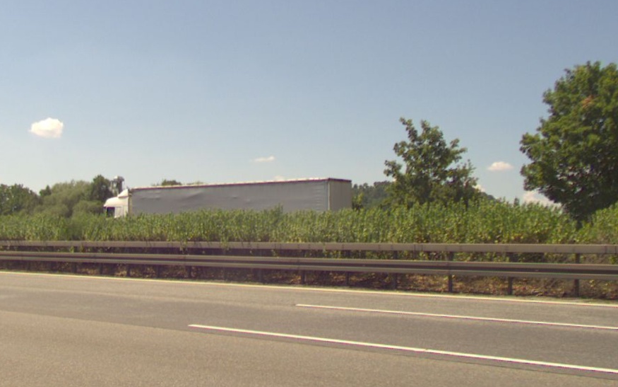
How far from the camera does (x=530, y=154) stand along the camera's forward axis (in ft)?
129

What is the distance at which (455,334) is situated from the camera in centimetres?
1102

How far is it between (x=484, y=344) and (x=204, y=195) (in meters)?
31.3

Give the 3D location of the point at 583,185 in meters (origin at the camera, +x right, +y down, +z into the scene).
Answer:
(13.51, -0.33, 39.24)

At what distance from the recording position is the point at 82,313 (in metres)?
12.8

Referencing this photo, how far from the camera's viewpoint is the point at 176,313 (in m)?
13.5

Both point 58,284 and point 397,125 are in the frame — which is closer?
point 58,284

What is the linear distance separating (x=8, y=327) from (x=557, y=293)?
12.2 m

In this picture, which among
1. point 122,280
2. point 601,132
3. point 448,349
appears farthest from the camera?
point 601,132

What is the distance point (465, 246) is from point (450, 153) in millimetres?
24619

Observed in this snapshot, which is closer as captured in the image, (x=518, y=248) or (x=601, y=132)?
(x=518, y=248)

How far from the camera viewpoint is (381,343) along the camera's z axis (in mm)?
9897

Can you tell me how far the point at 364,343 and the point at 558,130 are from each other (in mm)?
30483

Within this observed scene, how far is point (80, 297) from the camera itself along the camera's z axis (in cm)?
1645

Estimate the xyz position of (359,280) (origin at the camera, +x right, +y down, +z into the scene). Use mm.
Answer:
(1240, 2227, 19080)

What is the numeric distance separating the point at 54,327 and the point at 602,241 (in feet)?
43.3

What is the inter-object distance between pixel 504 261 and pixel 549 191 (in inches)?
909

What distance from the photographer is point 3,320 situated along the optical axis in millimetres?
11837

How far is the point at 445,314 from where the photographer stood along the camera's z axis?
1366 centimetres

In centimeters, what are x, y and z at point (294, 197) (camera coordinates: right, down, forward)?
(-86, 20, 3728)

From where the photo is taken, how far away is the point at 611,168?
37.4 metres

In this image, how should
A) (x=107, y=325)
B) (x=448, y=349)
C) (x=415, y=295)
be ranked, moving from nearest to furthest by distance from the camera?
(x=448, y=349)
(x=107, y=325)
(x=415, y=295)

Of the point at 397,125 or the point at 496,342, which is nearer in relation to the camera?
the point at 496,342
